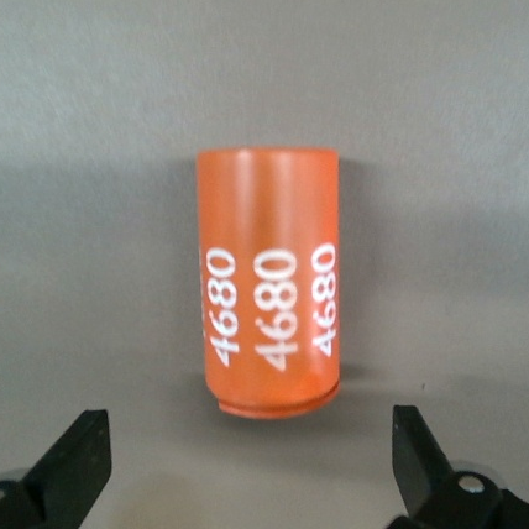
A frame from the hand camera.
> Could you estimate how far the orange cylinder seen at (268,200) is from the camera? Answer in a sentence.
The orange cylinder seen at (268,200) is at a depth of 0.139 m.
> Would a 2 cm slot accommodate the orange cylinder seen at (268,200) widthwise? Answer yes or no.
No
